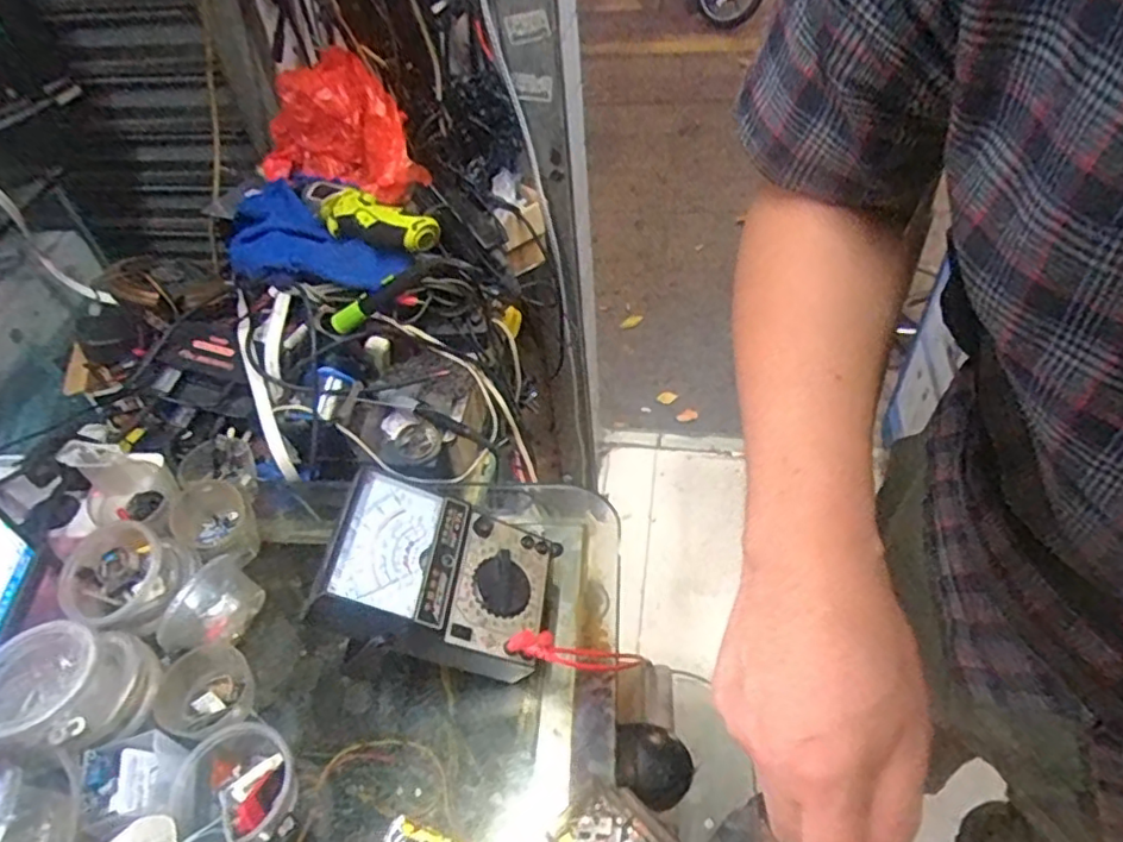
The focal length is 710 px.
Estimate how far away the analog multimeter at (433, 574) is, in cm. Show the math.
Endpoints: (329, 542), (544, 618)
Actual size ~ 16.7 cm
Apparent size = sqrt((544 - 329)**2 + (618 - 542)**2) = 228 px
Depth = focal length * actual size / apparent size = 710 * 16.7 / 228 = 52.0 cm
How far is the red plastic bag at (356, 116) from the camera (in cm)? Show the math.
Endpoints: (262, 172), (429, 173)
Actual size ~ 21.1 cm
Apparent size = sqrt((429 - 262)**2 + (173 - 172)**2) = 167 px
Depth = focal length * actual size / apparent size = 710 * 21.1 / 167 = 89.7 cm
